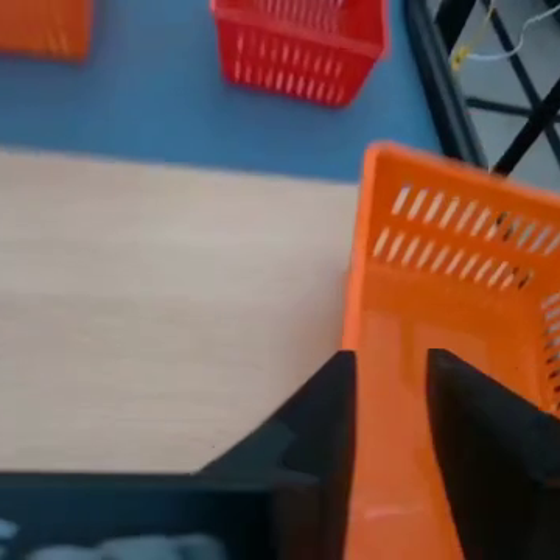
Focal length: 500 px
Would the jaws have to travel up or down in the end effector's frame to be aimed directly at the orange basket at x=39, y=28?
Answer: up
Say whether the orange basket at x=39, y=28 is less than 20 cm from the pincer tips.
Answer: no
